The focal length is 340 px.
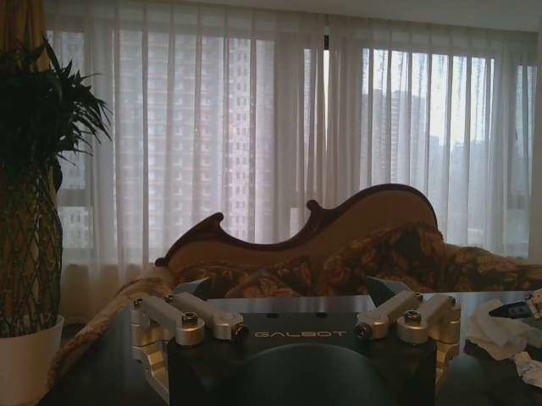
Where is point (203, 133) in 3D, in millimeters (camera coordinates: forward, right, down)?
(2420, -495, -541)

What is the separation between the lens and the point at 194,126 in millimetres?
2408

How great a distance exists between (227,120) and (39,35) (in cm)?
128.9

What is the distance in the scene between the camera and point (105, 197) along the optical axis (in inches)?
92.91

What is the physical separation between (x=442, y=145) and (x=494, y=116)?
21.00 inches

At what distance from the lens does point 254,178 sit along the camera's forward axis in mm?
2490

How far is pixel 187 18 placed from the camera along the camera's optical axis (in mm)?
2366

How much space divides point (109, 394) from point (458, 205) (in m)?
2.95

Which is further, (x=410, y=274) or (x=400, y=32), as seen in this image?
(x=400, y=32)

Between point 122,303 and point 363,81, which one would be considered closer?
point 122,303

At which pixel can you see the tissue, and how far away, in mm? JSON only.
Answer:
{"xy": [498, 330], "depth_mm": 495}

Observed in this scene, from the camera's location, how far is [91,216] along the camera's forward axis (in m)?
2.36

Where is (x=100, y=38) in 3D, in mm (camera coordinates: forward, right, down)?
(2303, -1194, -1180)

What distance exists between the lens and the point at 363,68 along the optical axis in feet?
8.57

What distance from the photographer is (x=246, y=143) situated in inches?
97.20

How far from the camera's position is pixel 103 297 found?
7.802 feet

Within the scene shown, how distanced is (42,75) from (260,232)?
5.247ft

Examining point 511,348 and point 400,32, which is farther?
point 400,32
